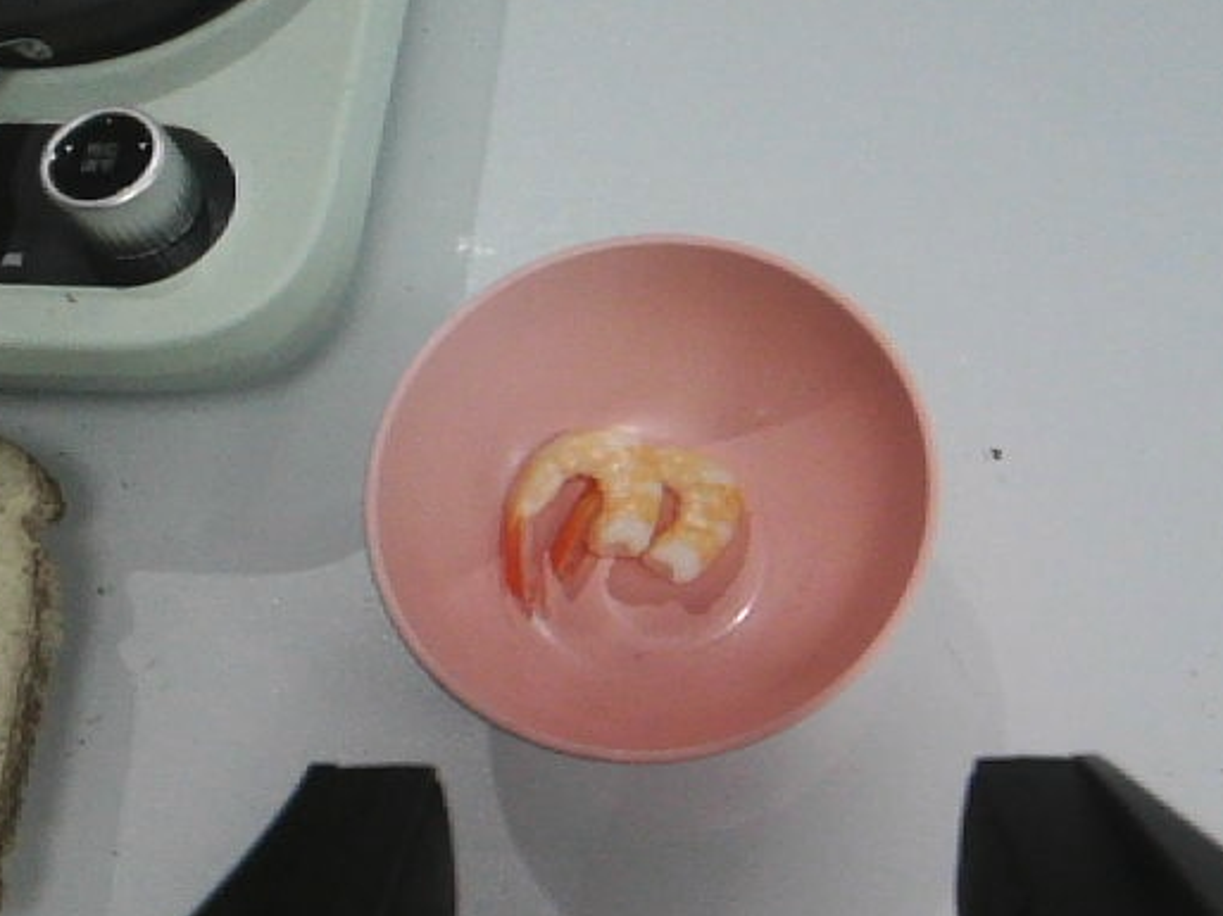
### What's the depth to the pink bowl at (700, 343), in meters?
0.318 m

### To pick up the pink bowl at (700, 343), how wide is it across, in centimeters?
13.3 cm

